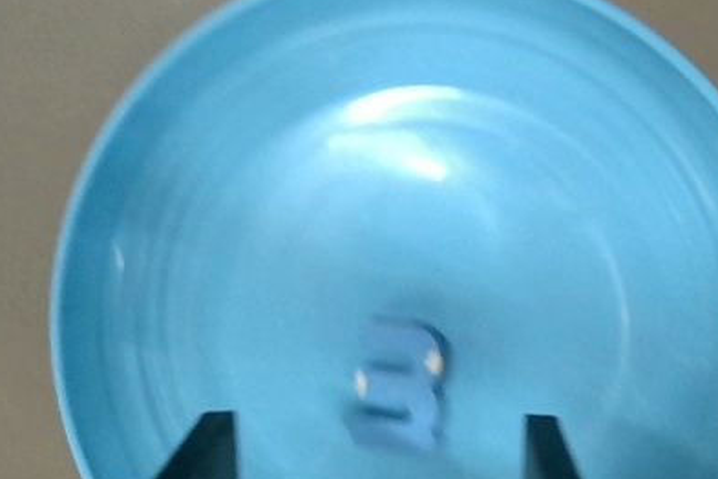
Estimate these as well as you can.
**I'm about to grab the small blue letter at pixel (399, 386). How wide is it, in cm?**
2.4 centimetres

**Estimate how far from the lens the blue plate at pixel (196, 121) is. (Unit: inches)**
7.7 inches

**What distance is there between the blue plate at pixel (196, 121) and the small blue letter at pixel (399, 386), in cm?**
9.3 centimetres

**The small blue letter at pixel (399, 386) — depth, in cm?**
19.6 centimetres

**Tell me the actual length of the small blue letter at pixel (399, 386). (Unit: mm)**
35 millimetres

